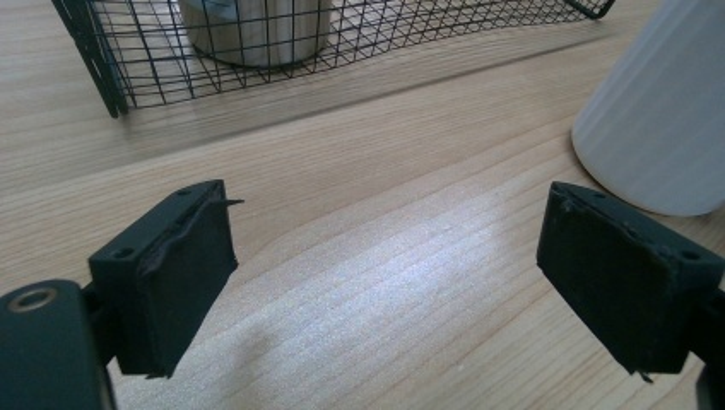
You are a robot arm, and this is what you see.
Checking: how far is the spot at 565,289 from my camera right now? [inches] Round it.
4 in
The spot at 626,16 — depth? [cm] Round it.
33 cm
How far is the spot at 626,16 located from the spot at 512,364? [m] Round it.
0.35 m
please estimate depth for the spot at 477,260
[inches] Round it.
6 in
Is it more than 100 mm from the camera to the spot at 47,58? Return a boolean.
True
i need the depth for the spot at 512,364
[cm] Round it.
14 cm
